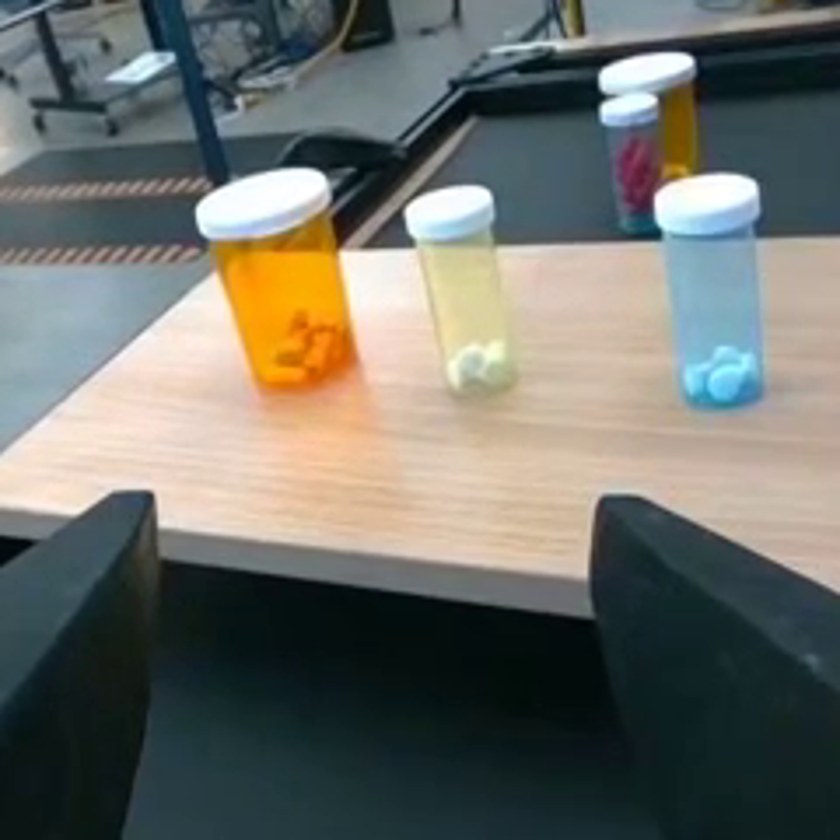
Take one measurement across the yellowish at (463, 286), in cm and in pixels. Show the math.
True size ≈ 6.3 cm
Edge pixels: (444, 191), (484, 390)
Size in pixels = √((484 − 444)² + (390 − 191)²) = 203 px
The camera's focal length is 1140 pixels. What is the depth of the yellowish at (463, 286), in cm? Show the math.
Distance from the camera = focal length × true size / size in pixels = 1140 × 6.3 / 203 = 35.4 cm
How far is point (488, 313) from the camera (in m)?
0.35
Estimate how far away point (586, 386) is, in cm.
34.1
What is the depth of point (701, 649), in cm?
8.4
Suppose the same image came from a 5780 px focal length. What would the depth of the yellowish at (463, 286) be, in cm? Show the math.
Distance from the camera = focal length × true size / size in pixels = 5780 × 6.3 / 203 = 179.4 cm
